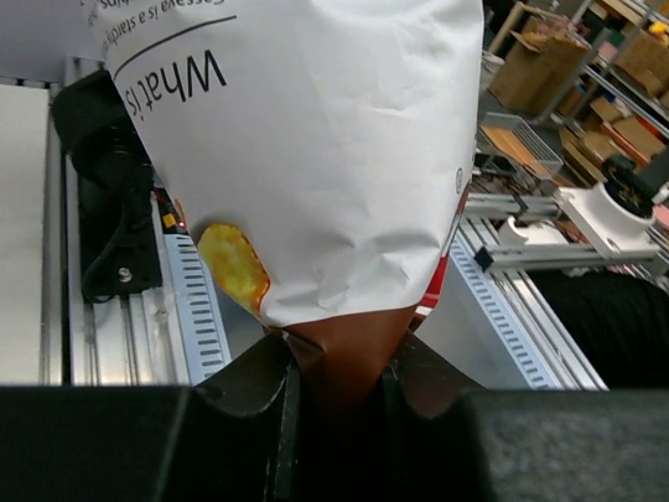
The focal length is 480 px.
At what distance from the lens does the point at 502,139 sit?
2.029m

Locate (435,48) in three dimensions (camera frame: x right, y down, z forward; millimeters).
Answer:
(19, -39, 90)

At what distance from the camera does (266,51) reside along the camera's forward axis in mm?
84

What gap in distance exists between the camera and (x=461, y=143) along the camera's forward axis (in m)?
0.095

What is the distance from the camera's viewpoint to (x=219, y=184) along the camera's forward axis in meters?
0.092

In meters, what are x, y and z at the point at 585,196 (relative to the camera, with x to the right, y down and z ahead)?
(0.446, -0.097, 0.834)

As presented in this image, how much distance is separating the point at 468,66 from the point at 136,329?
41.7 centimetres

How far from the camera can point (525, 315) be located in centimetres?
65.1

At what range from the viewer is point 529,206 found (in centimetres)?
81.1

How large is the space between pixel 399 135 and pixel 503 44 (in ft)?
12.977

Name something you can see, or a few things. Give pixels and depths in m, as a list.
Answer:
- bag (314, 124): 0.085 m

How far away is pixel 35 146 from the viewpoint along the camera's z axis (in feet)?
1.802

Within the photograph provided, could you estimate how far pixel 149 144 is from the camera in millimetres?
99

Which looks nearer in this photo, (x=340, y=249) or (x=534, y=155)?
(x=340, y=249)

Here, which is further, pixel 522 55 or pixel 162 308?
pixel 522 55

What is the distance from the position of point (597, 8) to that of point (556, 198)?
3496 mm

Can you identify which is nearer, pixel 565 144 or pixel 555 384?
pixel 555 384

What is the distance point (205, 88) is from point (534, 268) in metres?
0.723
